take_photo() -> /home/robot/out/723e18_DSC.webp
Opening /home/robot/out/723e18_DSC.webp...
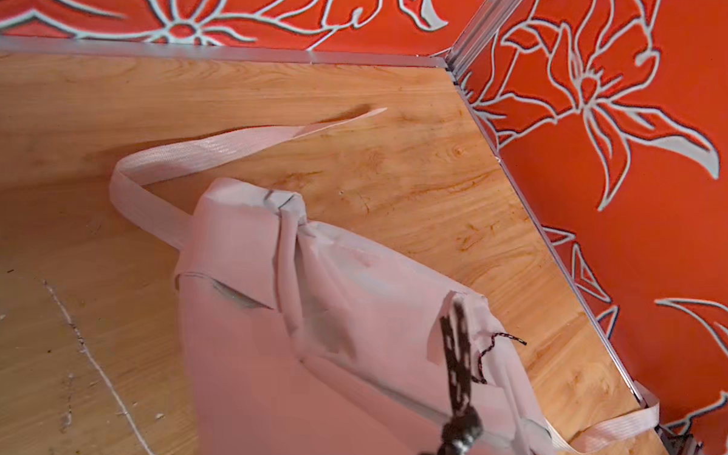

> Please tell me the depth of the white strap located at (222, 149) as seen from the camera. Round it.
Approximately 43cm.
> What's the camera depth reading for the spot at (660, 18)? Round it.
It's about 50cm away.
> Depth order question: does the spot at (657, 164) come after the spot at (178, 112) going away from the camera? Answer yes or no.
Yes
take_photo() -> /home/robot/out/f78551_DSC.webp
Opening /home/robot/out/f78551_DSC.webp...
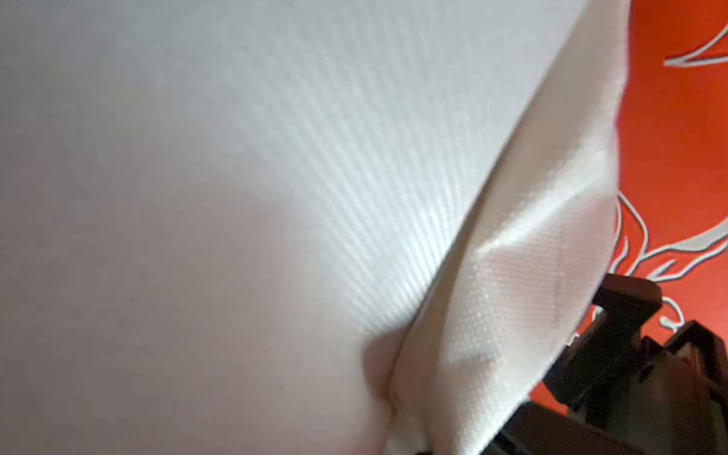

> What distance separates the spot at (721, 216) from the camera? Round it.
47cm from the camera.
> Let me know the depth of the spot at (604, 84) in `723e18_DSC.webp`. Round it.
The depth is 57cm.
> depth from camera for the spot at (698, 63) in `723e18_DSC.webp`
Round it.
About 48cm.
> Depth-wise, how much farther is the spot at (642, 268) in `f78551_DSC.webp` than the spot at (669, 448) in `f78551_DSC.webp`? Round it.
Roughly 45cm farther from the camera.
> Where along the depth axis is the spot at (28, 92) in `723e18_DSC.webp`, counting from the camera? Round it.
About 38cm.
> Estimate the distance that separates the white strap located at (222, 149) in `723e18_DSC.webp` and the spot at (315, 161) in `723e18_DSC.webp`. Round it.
10cm or so.
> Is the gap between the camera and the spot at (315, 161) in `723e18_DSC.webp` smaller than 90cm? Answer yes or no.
Yes
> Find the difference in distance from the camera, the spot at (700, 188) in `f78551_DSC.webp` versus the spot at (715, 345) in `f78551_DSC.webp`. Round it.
I'd say 35cm.
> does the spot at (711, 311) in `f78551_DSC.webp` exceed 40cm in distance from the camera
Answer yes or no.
Yes
